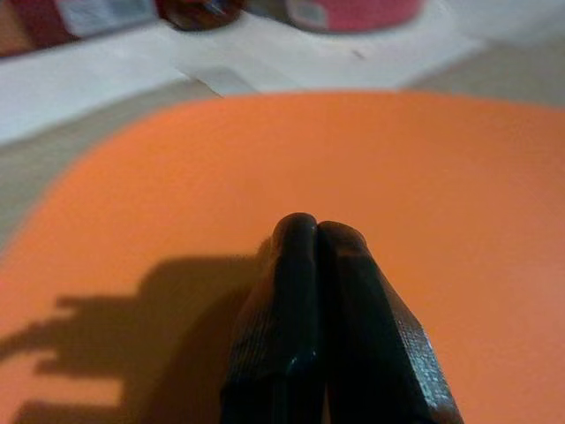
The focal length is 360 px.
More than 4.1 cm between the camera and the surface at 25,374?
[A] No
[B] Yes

B

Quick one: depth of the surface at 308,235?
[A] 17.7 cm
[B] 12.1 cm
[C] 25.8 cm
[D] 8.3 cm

D

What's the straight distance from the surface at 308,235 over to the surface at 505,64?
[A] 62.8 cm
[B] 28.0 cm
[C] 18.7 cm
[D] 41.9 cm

C

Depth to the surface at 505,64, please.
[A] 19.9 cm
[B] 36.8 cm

A

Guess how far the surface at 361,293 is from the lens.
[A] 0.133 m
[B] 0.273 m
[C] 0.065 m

C

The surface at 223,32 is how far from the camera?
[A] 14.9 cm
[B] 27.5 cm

B

